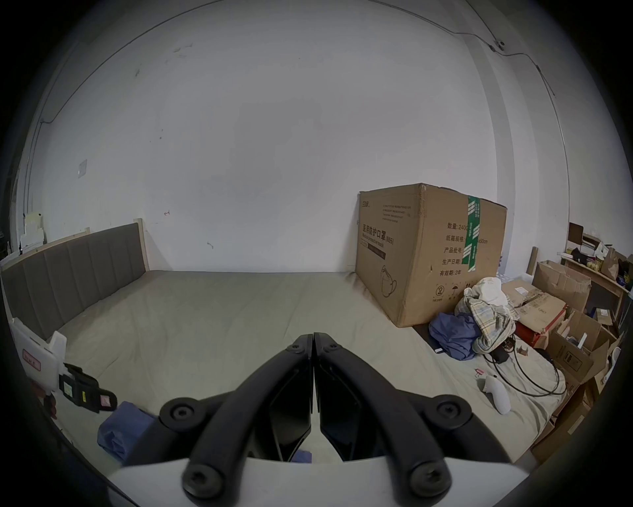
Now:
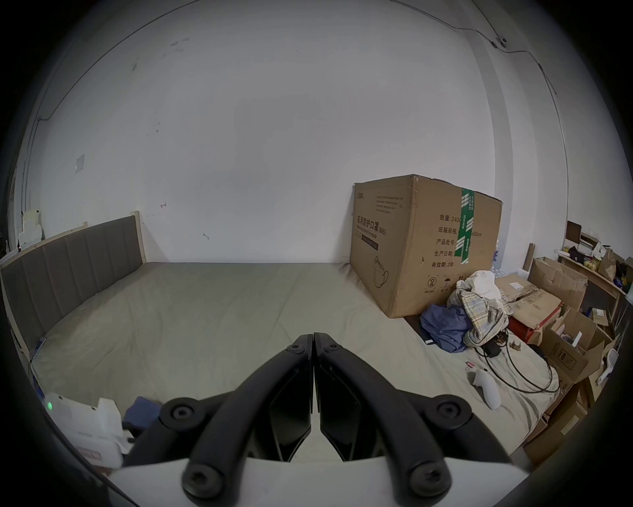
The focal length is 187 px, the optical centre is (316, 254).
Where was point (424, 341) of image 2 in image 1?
[434, 349]
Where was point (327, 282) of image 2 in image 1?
[334, 291]
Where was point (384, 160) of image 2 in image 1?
[388, 169]
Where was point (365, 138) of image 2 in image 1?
[370, 147]
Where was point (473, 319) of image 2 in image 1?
[482, 327]
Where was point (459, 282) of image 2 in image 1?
[466, 290]
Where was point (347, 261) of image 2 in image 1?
[353, 270]
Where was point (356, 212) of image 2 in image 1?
[362, 220]
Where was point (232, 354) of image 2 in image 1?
[240, 365]
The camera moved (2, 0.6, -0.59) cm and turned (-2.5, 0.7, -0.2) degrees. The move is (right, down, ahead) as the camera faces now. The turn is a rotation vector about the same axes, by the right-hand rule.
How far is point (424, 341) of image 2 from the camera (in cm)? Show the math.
Match in image 1: (434, 349)
Lens distortion: too large to triangulate
Depth by eye ≈ 48.9 cm
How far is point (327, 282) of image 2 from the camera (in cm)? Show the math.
Match in image 1: (334, 291)
Lens distortion: small
Corrected for the turn = (334, 291) rotated by (2.5, -0.7, 0.2) degrees = (331, 283)
Parallax in x = 331 - 327 = 4 px, too small to triangulate
Depth by eye ≈ 90.0 cm
